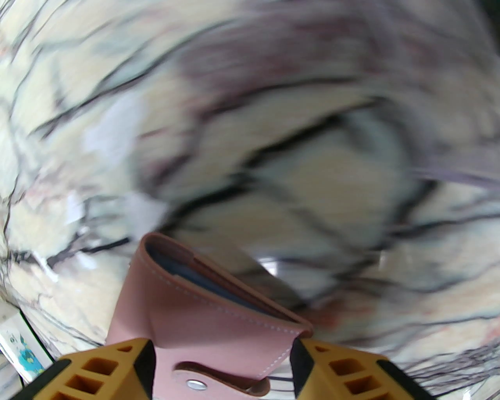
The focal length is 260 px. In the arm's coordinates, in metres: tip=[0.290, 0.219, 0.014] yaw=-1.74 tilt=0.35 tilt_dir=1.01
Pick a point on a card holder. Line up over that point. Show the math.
Card holder: pixel (210, 312)
Where the gripper would land: (231, 332)
Offset right in the picture ~ -0.005 m
Offset up in the picture ~ 0.013 m
Picture right, in the arm's axes = (cos(yaw), sin(yaw)) = (cos(-1.74), sin(-1.74)) = (-0.168, -0.986)
Picture up, in the arm's axes = (-sin(yaw), cos(yaw)) = (0.986, -0.168)
Move = offset right * picture right + offset up * picture up = -0.005 * (-0.168, -0.986) + 0.013 * (0.986, -0.168) = (0.014, 0.003) m
Target = tip + move = (0.290, 0.219) + (0.014, 0.003) = (0.304, 0.222) m
Length of the move = sqrt(0.014**2 + 0.003**2) = 0.014 m
Lined up before the move (within 0.02 m)? 0.014 < 0.02, so yes
